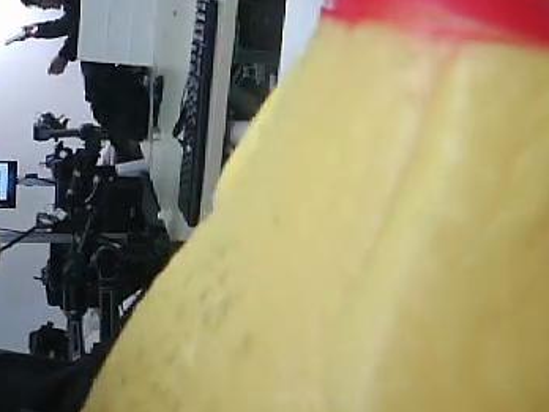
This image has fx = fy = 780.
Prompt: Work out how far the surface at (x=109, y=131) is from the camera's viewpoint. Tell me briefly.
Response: Looks like 2.87 m.

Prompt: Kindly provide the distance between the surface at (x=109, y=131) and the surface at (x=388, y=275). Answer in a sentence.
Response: That's roughly 2.88 m.

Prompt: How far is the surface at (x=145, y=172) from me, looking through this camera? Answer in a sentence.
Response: I'd say 2.60 m.

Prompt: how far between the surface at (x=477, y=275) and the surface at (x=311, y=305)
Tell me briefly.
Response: Just about 0.02 m.

